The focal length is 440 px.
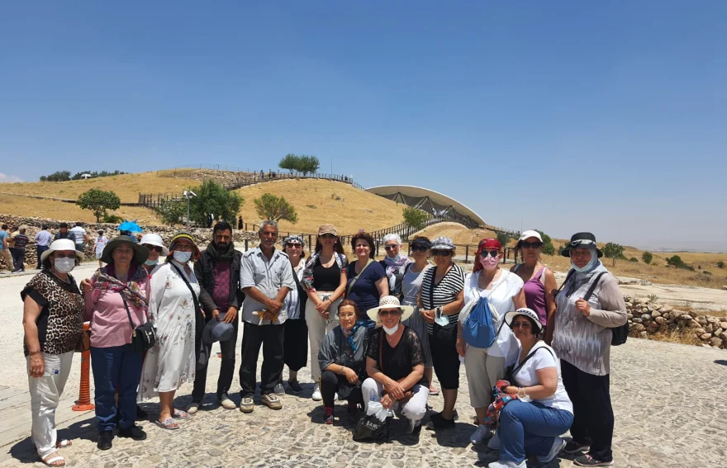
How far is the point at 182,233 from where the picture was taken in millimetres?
4621

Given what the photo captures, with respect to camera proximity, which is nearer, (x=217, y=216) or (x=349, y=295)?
(x=349, y=295)

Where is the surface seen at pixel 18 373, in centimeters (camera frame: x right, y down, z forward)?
(-462, 187, 585)

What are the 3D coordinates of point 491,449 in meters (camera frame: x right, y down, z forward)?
(1.15, 1.95, 3.95)

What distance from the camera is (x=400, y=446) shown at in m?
3.98

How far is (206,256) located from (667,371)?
6864mm

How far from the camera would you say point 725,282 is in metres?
25.8

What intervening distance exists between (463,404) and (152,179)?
267 ft

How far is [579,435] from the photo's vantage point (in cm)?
387

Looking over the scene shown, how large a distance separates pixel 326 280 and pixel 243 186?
228ft

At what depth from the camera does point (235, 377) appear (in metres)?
6.09

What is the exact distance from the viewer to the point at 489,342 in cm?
370

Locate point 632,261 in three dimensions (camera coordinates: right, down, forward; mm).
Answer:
(24957, 2530, 40531)

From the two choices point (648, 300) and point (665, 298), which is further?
point (665, 298)

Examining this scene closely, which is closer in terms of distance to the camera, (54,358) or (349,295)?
(54,358)

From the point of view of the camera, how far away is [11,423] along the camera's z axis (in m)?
4.23

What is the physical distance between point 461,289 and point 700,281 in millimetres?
27374

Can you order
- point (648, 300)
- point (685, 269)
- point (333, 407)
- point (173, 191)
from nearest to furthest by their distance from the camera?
point (333, 407) → point (648, 300) → point (685, 269) → point (173, 191)

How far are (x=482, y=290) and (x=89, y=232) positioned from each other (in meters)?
30.5

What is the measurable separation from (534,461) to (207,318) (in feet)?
11.2

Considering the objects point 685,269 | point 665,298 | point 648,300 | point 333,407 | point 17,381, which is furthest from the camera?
point 685,269

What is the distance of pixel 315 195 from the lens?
7038 cm

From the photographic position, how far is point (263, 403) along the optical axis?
4.93 metres
